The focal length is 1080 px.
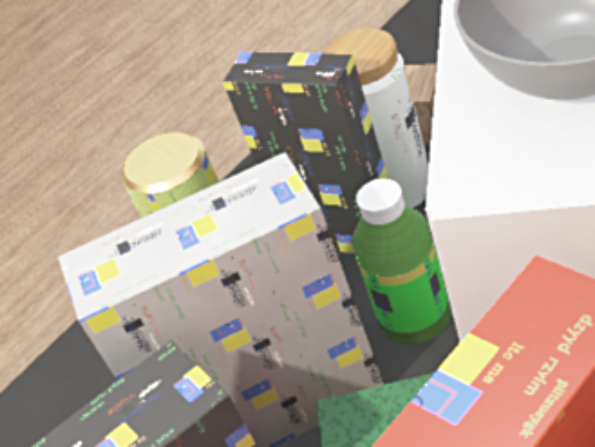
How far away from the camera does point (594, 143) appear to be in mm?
643

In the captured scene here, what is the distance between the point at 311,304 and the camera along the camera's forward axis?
691 millimetres

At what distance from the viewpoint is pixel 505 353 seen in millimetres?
497

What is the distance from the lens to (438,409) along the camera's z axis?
0.48 m

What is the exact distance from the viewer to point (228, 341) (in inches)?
26.94

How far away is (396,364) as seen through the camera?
78.5cm

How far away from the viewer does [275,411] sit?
2.426 feet
